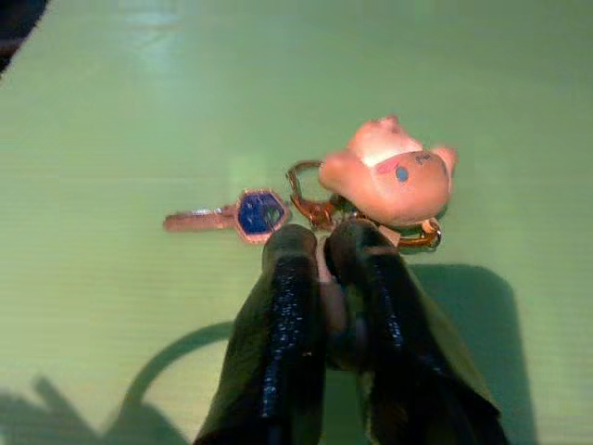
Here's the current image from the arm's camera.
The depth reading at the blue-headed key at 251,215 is 13.3 centimeters.
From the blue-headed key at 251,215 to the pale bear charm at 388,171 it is 5.0 centimeters.
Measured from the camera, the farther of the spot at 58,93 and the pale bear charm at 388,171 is the spot at 58,93.
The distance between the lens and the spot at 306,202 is 13.6 centimeters.
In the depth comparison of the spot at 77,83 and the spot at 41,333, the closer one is the spot at 41,333.
